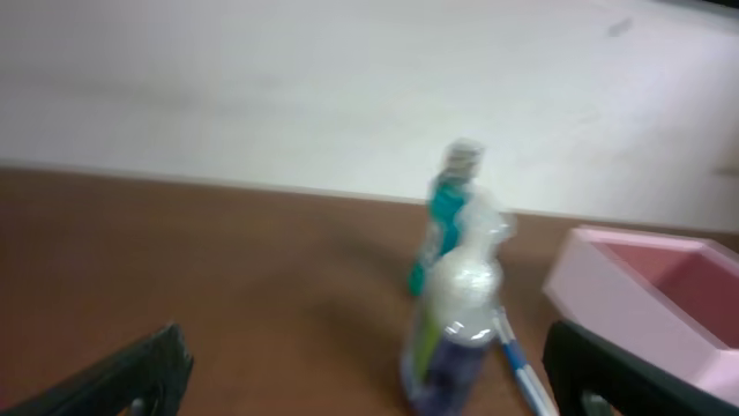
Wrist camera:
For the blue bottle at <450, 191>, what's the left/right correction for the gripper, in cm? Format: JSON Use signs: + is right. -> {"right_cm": 8.0}
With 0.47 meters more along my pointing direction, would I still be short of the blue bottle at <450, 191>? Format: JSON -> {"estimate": false}
